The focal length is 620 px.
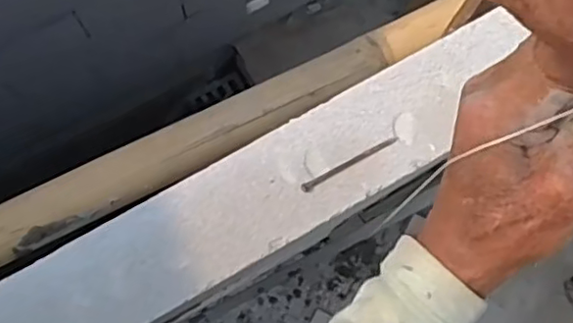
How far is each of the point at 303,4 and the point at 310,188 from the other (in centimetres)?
226.7

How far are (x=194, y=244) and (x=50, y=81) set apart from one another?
1.820 meters

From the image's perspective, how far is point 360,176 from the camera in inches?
17.45

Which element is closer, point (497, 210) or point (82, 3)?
point (497, 210)

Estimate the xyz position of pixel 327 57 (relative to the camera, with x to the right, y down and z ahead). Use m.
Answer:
(0.052, -0.133, 0.795)

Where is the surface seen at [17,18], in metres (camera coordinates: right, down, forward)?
(-0.745, -0.395, 1.680)

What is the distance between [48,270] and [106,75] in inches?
72.82

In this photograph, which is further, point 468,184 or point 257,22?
point 257,22

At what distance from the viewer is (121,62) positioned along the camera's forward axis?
6.981 feet

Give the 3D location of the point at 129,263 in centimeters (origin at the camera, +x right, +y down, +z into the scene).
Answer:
(-10.7, 6.9, 42.5)

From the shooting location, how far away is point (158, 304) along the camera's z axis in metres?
0.420

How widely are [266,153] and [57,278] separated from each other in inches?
6.46

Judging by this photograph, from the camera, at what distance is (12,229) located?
725 mm

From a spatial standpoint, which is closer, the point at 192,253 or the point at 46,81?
the point at 192,253

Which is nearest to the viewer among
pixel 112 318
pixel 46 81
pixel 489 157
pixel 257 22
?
pixel 489 157

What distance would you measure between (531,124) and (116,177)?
1.923 feet

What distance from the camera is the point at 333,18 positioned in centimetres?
273.8

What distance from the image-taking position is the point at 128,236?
430 millimetres

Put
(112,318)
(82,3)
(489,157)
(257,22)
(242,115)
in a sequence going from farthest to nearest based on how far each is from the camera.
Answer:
(257,22) → (82,3) → (242,115) → (112,318) → (489,157)

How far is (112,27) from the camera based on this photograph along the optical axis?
1933 mm

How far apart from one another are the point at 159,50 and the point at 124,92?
23.3 cm

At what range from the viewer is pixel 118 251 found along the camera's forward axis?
427 mm

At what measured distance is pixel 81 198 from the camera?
2.430 ft
